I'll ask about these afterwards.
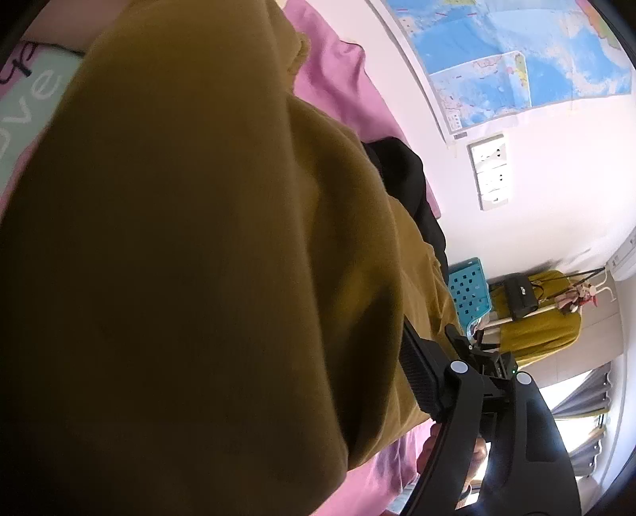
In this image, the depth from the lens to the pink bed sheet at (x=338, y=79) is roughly 28.6 centimeters.
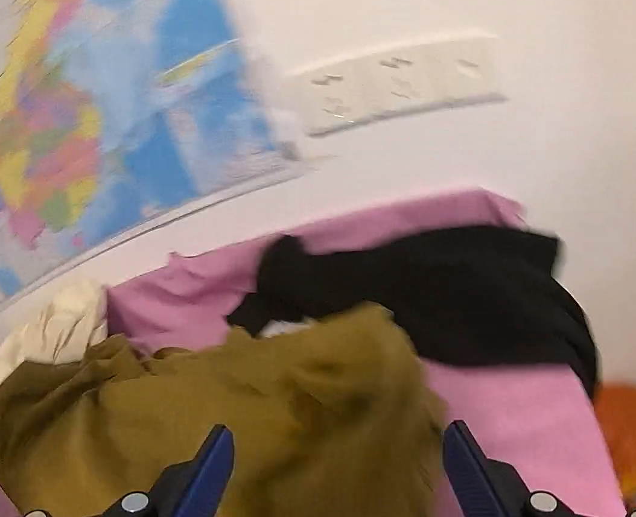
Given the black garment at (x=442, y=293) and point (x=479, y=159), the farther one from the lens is point (x=479, y=159).
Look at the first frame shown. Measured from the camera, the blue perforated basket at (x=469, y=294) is 77.6 centimeters away.
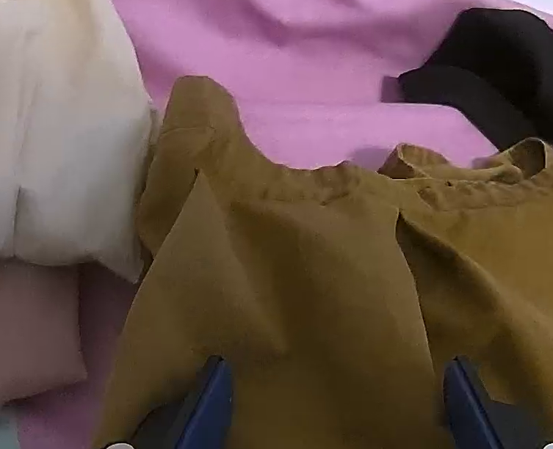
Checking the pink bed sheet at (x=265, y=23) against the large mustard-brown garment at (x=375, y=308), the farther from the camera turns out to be the pink bed sheet.
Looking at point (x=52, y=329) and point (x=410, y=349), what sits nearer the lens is point (x=410, y=349).
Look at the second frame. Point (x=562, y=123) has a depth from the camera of 38.8 centimeters.
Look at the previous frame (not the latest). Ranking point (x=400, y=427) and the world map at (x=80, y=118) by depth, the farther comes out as the world map at (x=80, y=118).
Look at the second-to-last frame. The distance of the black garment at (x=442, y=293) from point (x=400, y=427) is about 14.8 centimeters.
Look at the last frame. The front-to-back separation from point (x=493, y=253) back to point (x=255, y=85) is 14.8 centimeters.
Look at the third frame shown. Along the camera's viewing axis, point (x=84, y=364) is 14.6 centimeters out.
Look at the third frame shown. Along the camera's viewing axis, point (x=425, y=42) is 35.6 centimeters out.
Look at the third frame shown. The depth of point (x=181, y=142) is 14.5 centimeters.
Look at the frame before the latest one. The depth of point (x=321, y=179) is 47.4 centimeters.
